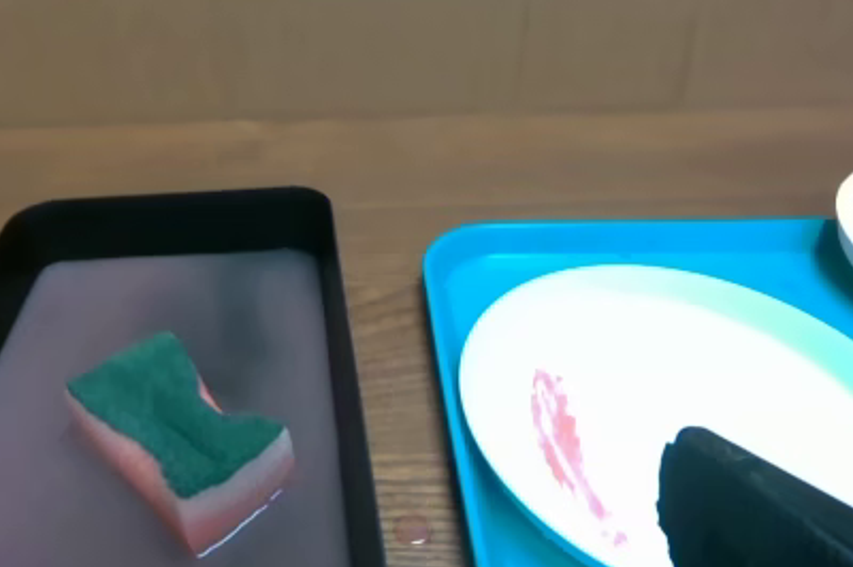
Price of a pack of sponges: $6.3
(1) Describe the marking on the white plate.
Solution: The plate has a streaky pink smear on it.
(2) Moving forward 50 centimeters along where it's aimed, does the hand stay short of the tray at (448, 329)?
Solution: nope
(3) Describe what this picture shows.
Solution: A green-topped sponge sits in a black tray of murky liquid beside a blue tray holding a white plate with a pink smear, all on a wooden surface.
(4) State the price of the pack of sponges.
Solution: The pack of sponges costs $6.3.
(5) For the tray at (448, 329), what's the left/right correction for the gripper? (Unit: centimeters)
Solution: right by 6.4 centimeters
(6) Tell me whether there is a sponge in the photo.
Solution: Yes, there is.
